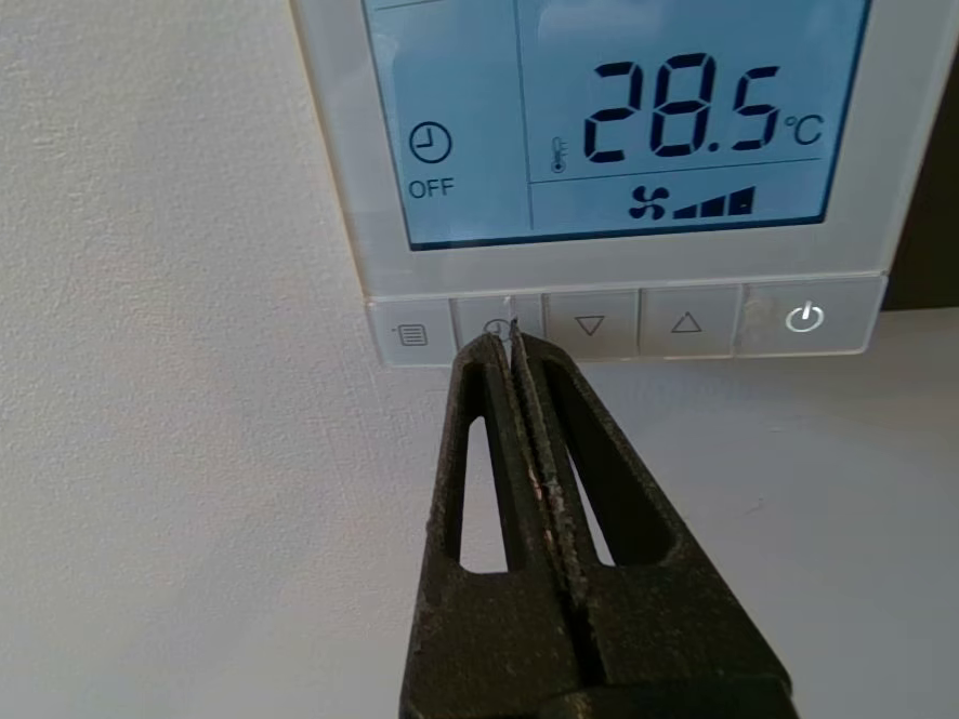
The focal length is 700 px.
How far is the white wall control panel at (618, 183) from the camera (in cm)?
10.4
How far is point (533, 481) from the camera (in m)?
0.095
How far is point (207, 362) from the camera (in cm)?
16.1
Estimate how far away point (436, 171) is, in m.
0.109
